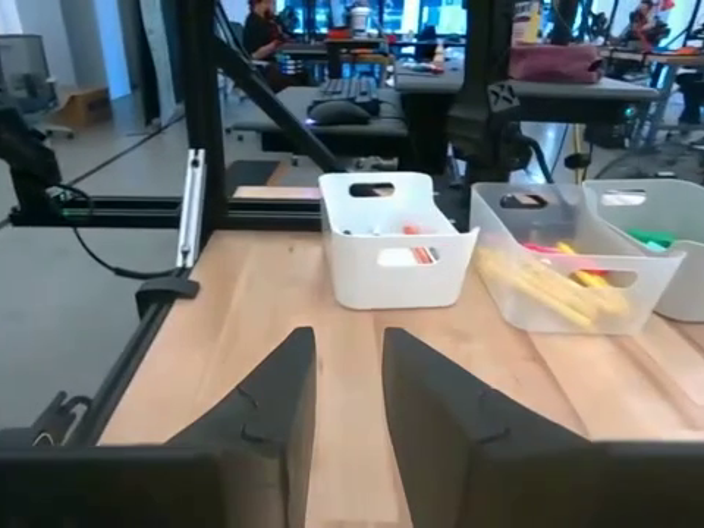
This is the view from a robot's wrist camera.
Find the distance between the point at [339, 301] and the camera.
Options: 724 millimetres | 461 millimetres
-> 461 millimetres
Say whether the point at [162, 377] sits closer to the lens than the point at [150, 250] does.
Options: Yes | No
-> Yes
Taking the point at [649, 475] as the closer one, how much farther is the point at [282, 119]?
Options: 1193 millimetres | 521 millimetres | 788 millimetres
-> 521 millimetres
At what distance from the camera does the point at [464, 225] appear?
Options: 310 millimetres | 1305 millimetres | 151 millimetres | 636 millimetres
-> 636 millimetres
